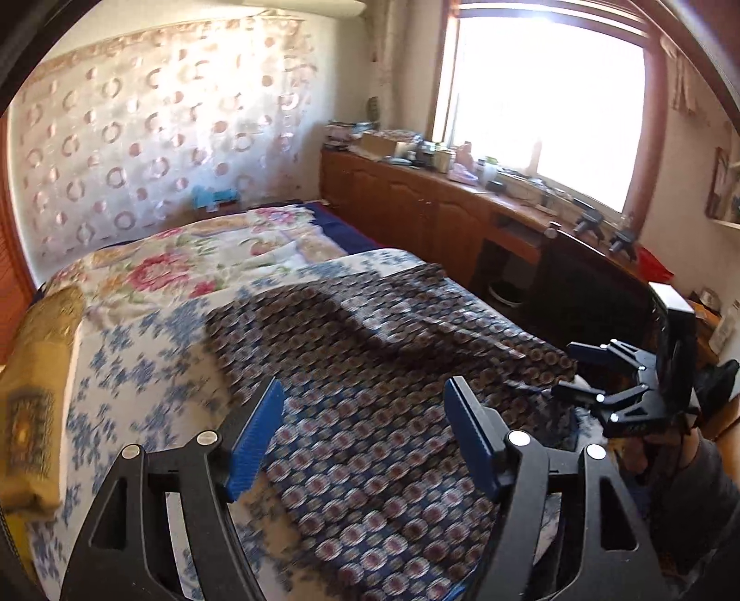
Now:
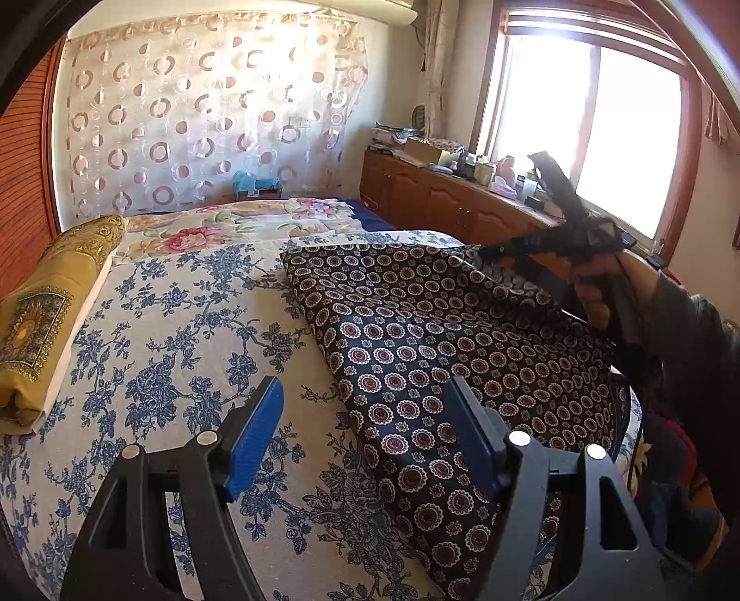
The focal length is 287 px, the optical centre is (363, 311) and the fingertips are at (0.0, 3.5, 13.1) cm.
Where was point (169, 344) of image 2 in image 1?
[148, 424]
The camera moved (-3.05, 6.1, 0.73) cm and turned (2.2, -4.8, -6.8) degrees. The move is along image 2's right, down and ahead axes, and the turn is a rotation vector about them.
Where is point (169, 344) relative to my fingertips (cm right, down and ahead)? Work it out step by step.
In image 1: (148, 424)
Lens distortion: too large to triangulate
Estimated depth ≈ 19.8 cm
Right of the camera ≈ -16.2 cm
Down from the camera ≈ 2.8 cm
Offset = (right, down, depth) - fingertips = (-16.2, 2.8, 19.8) - (0.0, 3.5, 13.1) = (-16.2, -0.7, 6.7) cm
Between the fingers? no
